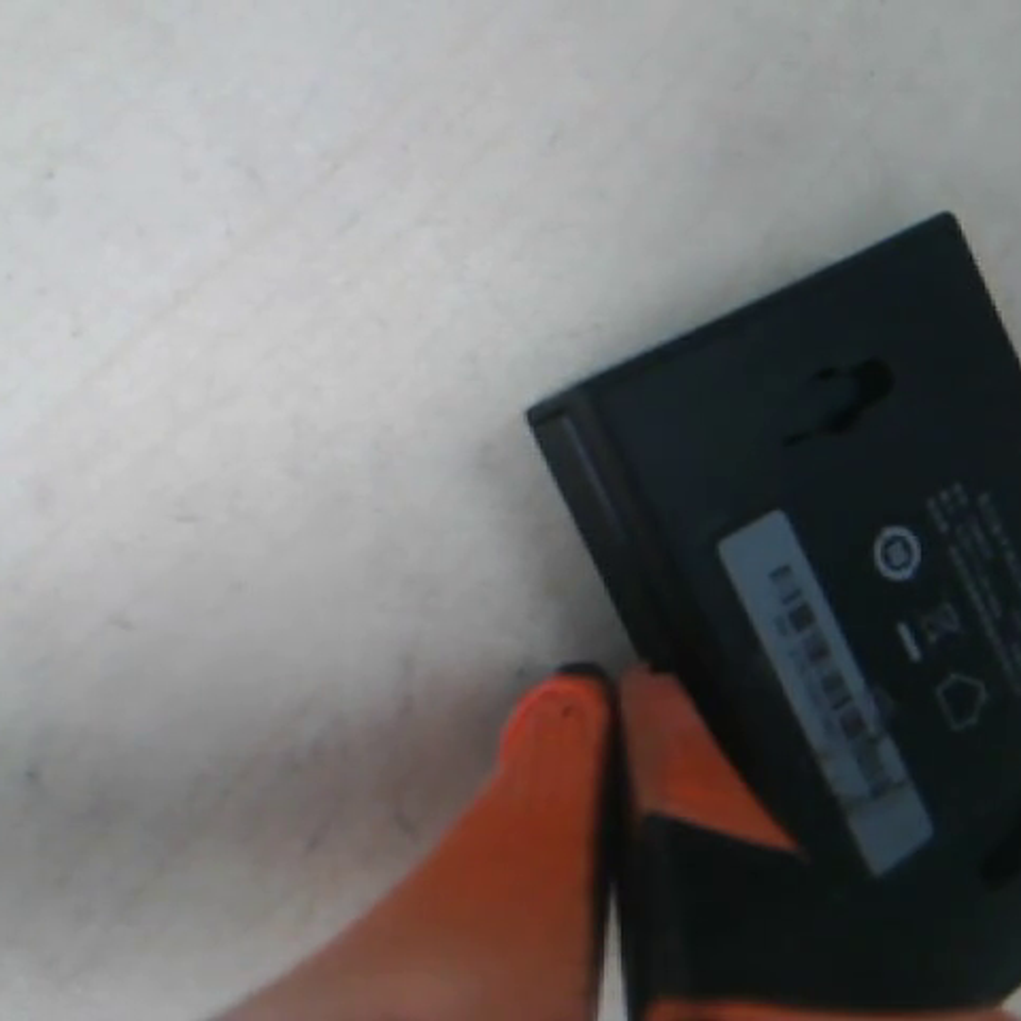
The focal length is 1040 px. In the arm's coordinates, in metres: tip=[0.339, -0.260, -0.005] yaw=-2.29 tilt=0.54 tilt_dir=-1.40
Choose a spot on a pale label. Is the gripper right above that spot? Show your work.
Pale label: pixel (824, 668)
Where the gripper would land: (603, 732)
Gap right in the picture ≈ 0.016 m
Gap up in the picture ≈ 0.010 m
Picture right, in the arm's axes = (cos(yaw), sin(yaw)) = (cos(-2.29), sin(-2.29)) = (-0.659, -0.752)
Picture up, in the arm's axes = (-sin(yaw), cos(yaw)) = (0.752, -0.659)
Move = gap right × picture right + gap up × picture up = 0.016 × (-0.659, -0.752) + 0.010 × (0.752, -0.659) = (-0.003, -0.019) m
Goal = tip + move = (0.339, -0.260) + (-0.003, -0.019) = (0.336, -0.279) m
Length of the move = √((-0.003)² + (-0.019)²) = 0.019 m
Lined up (within 0.02 m)? 0.019 < 0.02, so yes
